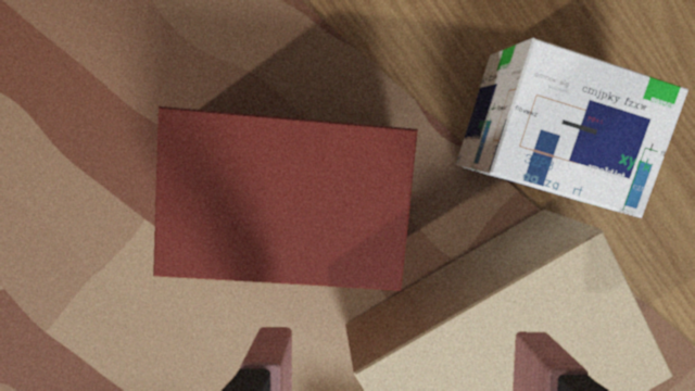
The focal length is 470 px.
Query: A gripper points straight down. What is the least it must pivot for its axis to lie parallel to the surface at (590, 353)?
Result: 90 degrees
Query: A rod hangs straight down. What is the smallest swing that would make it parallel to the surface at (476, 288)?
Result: 0 degrees
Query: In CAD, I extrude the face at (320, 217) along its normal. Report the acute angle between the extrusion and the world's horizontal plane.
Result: 90 degrees
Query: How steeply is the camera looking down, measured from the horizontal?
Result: 81 degrees
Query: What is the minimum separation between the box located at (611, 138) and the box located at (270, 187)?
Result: 1.2 inches
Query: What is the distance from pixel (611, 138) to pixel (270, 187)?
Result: 4.9 inches
